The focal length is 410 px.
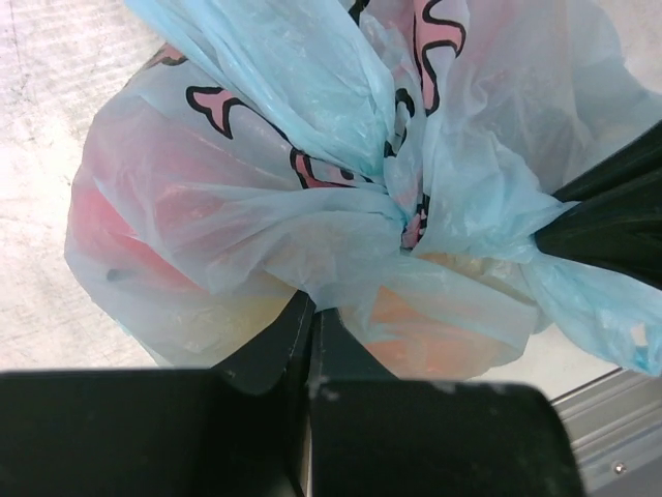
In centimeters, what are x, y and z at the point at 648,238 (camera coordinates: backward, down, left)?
(-11.8, -0.4, -9.4)

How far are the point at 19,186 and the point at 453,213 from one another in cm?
20.8

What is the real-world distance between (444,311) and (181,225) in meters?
0.106

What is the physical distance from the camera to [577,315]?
172 millimetres

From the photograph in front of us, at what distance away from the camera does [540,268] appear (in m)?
0.165

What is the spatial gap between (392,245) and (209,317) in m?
0.069

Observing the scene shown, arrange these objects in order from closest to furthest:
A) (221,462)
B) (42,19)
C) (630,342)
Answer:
1. (221,462)
2. (630,342)
3. (42,19)

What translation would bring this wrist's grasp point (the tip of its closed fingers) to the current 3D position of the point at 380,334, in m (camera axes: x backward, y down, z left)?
(-0.012, 0.015, -0.025)

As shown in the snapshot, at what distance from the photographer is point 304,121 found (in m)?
0.130

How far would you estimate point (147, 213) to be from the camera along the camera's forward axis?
0.132 m

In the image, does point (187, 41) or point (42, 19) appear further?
point (42, 19)

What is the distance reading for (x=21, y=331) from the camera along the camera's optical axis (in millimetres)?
211

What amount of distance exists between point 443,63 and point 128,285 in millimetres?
132

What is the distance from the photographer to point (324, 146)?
0.132m

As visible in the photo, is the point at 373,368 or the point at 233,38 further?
the point at 233,38

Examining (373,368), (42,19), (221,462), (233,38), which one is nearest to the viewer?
(221,462)

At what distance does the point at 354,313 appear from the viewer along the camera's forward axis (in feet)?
0.474

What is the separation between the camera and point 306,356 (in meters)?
0.089

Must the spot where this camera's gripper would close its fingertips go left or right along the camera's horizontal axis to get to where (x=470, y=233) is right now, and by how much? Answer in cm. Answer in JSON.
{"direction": "right", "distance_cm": 5.2}

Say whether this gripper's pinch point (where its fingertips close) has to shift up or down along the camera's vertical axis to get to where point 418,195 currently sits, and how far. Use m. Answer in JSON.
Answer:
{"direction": "up", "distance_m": 0.036}

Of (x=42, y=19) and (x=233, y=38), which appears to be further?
(x=42, y=19)

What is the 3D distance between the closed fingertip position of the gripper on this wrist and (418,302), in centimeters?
4.2

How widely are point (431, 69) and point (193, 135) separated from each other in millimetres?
80

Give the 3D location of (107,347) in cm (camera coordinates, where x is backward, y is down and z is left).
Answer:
(-22.1, 5.2, 12.2)

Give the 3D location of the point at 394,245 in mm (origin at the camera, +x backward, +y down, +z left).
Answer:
(-136, -2, -22)

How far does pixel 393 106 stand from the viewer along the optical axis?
0.133 meters

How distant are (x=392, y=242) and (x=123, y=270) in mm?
95
